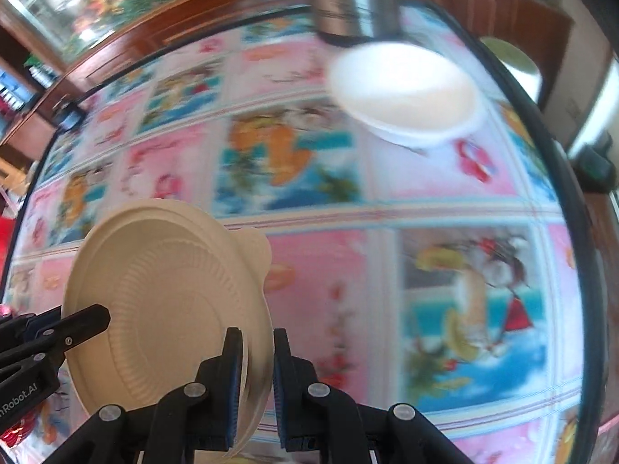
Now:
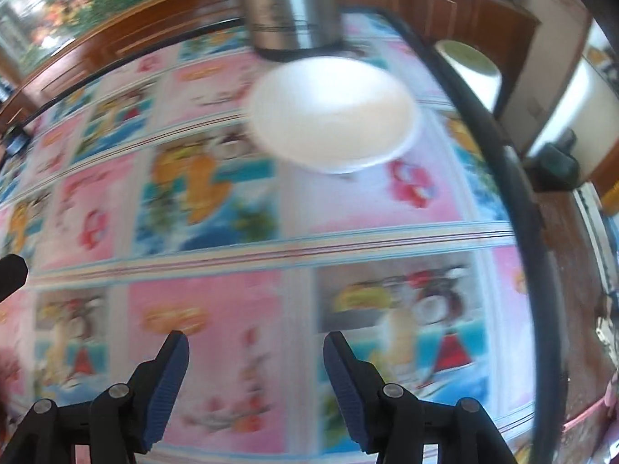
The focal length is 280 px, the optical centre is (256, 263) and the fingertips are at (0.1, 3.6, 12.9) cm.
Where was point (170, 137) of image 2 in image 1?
[245, 109]
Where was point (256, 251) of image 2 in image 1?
[341, 211]
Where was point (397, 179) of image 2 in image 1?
[463, 156]
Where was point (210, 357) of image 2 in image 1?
[296, 312]
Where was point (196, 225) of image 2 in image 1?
[279, 187]
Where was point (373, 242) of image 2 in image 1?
[446, 210]
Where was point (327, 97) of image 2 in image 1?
[401, 78]
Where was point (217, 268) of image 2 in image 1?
[303, 226]
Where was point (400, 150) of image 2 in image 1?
[467, 130]
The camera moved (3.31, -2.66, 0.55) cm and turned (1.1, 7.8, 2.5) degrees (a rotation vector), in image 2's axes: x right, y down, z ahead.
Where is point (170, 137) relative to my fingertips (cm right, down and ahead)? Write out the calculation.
Match in image 1: (245, 109)
Lens distortion: too large to triangulate
Depth ~ 25.3 cm
Right of the camera ~ -8.6 cm
Down from the camera ~ -12.8 cm
From the fingertips = (right, down, depth) - fingertips = (-8.6, -12.8, 25.3) - (0.1, 3.6, 12.9) = (-8.7, -16.4, 12.4) cm
Is that point where the fingertips would close? no
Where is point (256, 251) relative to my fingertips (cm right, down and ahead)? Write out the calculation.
Match in image 1: (341, 211)
Lens distortion: too large to triangulate
Depth ~ 19.4 cm
Right of the camera = (x - centre x) * depth / focal length = (256 - 256) * 19.4 / 280 = 0.0 cm
Down from the camera = (y - centre y) * depth / focal length = (251 - 263) * 19.4 / 280 = -0.8 cm
From the fingertips = (right, down, depth) - fingertips = (0.0, -0.8, 19.4) - (0.1, 3.6, 12.9) = (-0.1, -4.4, 6.5) cm
Is that point where the fingertips would close? no
